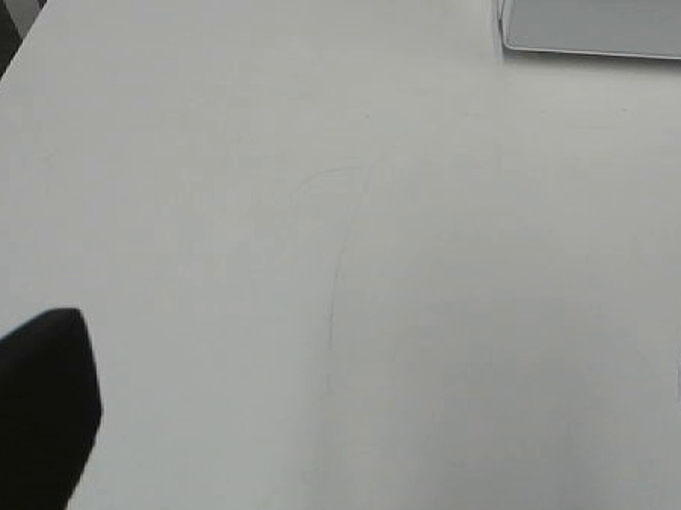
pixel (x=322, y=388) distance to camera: 39.4 centimetres
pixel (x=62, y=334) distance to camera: 11.4 centimetres
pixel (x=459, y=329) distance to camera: 40.9 centimetres
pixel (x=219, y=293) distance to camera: 42.8 centimetres
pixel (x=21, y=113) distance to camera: 51.4 centimetres
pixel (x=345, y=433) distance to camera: 38.0 centimetres
